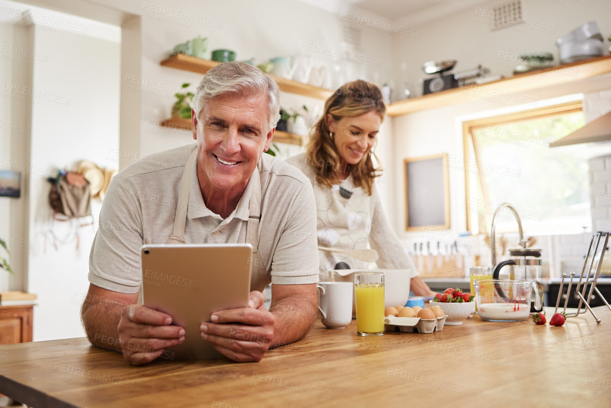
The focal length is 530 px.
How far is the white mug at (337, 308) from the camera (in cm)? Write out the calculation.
Edge pixels: (335, 281), (335, 328)
Actual span ≈ 13.3 cm
Span in pixels = 328 − 281 = 47 px
Depth = focal length × actual span / span in pixels = 530 × 13.3 / 47 = 150.0 cm
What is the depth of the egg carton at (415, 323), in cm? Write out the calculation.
Edge pixels: (384, 324), (444, 324)
Actual span ≈ 16.0 cm
Span in pixels = 444 − 384 = 60 px
Depth = focal length × actual span / span in pixels = 530 × 16.0 / 60 = 141.3 cm
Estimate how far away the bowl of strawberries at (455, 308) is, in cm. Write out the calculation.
Edge pixels: (429, 305), (475, 305)
Actual span ≈ 13.5 cm
Span in pixels = 475 − 429 = 46 px
Depth = focal length × actual span / span in pixels = 530 × 13.5 / 46 = 155.5 cm
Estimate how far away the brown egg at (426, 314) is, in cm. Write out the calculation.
Edge pixels: (416, 315), (437, 316)
Actual span ≈ 5.4 cm
Span in pixels = √((437 − 416)² + (316 − 315)²) = 21 px
Depth = focal length × actual span / span in pixels = 530 × 5.4 / 21 = 136.3 cm
